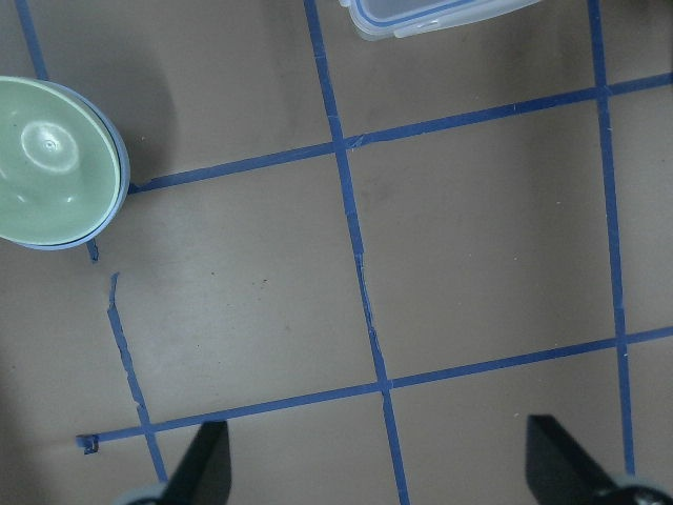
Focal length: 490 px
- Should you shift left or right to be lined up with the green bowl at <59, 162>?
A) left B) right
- A) left
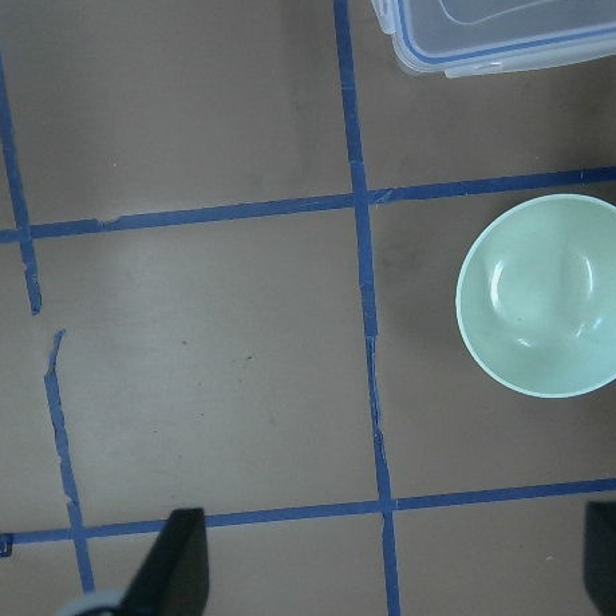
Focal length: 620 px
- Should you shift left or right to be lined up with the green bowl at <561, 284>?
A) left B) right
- B) right
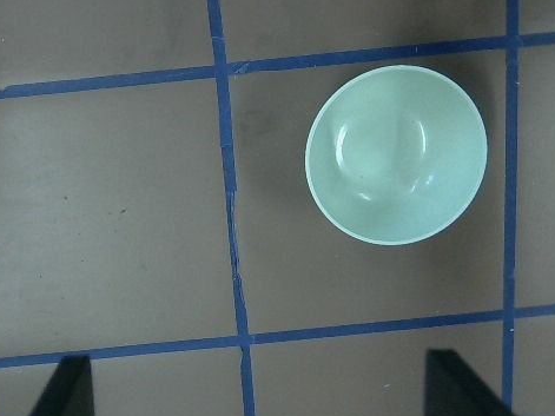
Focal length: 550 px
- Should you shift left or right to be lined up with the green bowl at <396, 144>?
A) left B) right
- B) right
